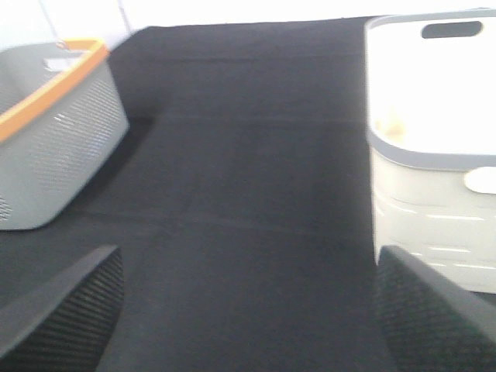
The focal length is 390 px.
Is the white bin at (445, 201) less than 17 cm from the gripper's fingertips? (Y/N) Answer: N.
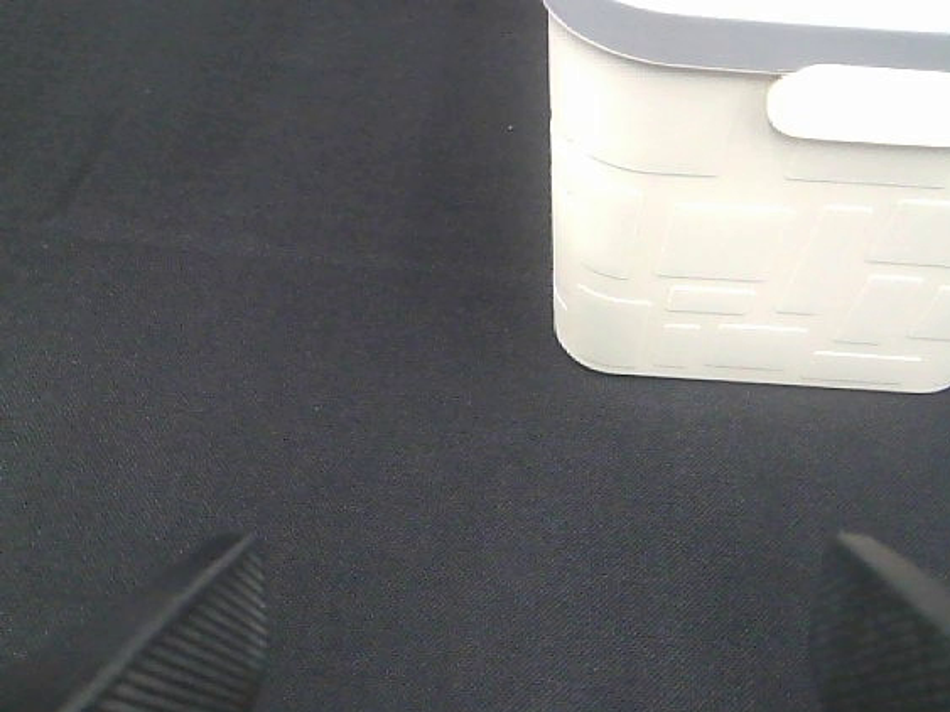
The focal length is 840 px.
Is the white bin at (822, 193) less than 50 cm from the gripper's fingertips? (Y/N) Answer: Y.
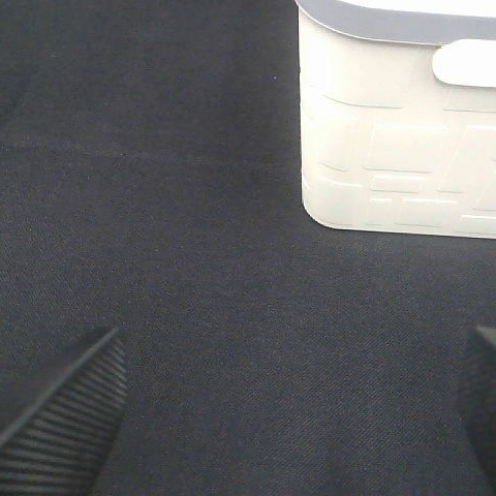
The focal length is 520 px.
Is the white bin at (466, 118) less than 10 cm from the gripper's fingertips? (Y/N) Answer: N.
